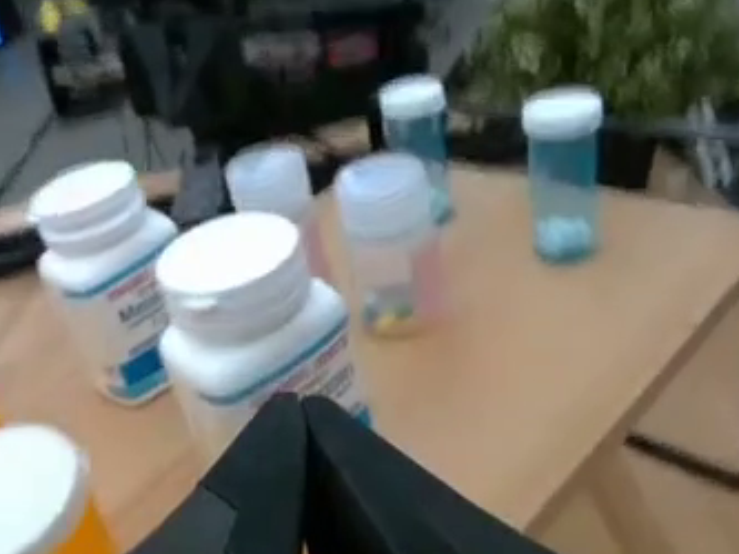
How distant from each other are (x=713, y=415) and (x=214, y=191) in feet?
1.601

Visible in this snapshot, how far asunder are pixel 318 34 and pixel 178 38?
3.44 inches

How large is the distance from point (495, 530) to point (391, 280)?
0.196 meters

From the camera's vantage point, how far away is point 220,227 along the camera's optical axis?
20.1cm

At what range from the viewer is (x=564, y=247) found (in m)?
0.300

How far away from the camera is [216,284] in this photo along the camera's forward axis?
0.578 ft

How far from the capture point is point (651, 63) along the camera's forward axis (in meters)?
0.465

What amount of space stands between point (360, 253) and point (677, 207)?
151mm

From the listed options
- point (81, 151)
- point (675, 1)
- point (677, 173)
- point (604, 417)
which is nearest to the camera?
point (604, 417)

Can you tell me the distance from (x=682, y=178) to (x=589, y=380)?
43.0 cm

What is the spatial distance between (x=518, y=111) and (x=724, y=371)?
0.205m

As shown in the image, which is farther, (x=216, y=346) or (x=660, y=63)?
(x=660, y=63)

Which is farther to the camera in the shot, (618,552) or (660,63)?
(660,63)

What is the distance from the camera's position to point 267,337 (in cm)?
18.6

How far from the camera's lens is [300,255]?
7.46 inches

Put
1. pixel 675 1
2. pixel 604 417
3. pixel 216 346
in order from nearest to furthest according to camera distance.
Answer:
pixel 216 346 → pixel 604 417 → pixel 675 1

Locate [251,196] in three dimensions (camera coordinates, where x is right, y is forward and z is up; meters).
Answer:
(-0.049, 0.295, 0.033)

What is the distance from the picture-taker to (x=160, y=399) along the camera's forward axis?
0.275 metres

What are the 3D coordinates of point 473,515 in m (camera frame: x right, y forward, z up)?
(0.010, 0.070, -0.023)

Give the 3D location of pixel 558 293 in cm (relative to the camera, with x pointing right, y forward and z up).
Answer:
(7.1, 29.6, -0.7)

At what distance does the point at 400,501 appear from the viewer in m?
0.072

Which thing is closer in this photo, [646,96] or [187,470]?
[187,470]

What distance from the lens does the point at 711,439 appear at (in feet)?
1.349
